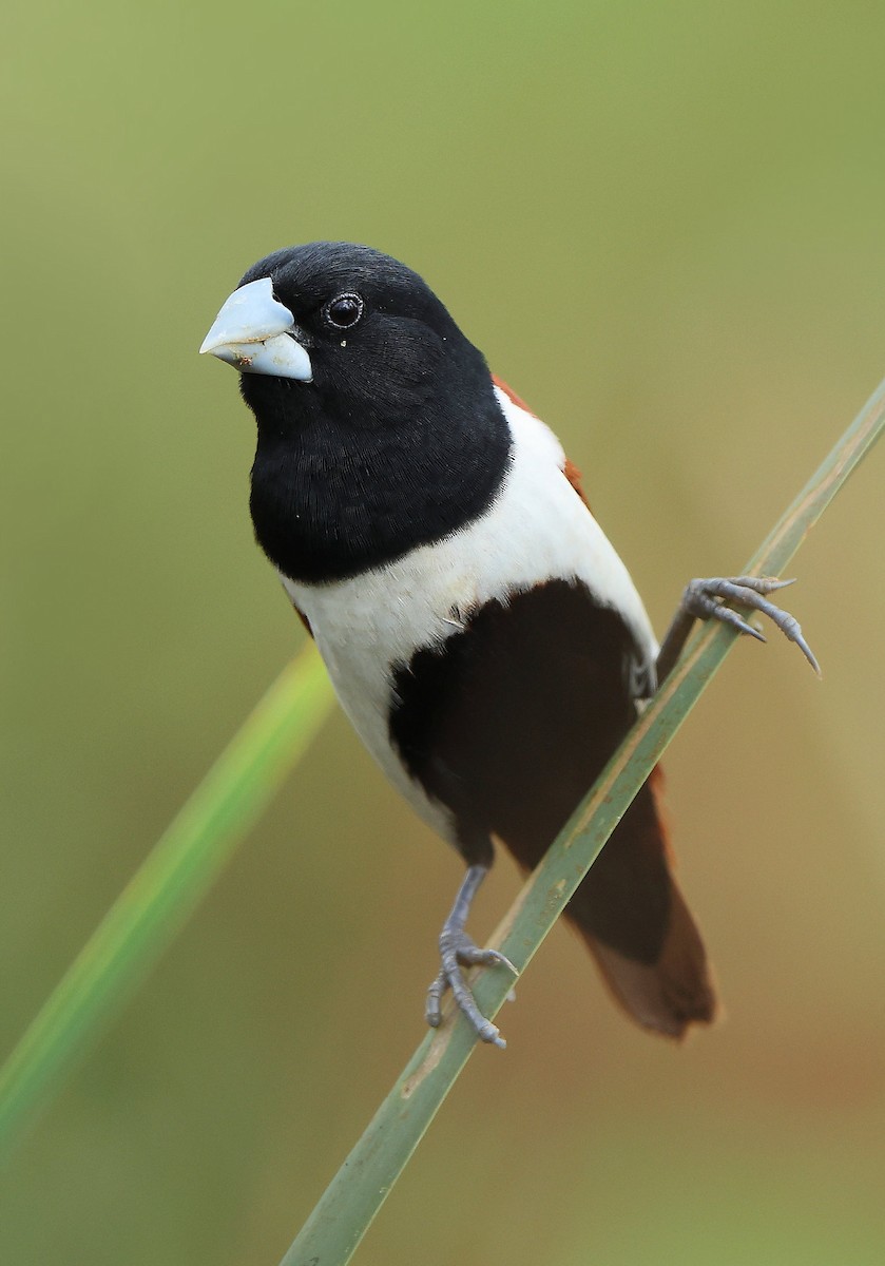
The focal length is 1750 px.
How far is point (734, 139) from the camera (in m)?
0.286
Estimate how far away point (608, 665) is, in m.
0.222
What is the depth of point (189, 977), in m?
0.262
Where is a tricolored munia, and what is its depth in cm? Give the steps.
Position in the image: (466, 596)
Edge pixels: (295, 248), (681, 1033)
Span in pixels = sqrt((681 - 295)^2 + (1033 - 248)^2) = 875 px
True span ≈ 10.3 cm
Depth = focal length * true span / span in pixels = 1750 * 10.3 / 875 = 20.6 cm
